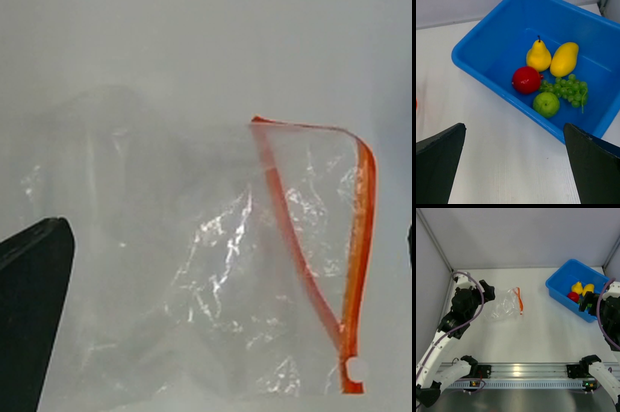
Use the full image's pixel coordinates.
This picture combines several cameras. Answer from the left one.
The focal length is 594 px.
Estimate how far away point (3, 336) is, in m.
0.107
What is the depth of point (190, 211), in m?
0.492
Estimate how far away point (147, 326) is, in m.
0.441
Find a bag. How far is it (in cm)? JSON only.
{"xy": [182, 247], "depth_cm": 47.7}
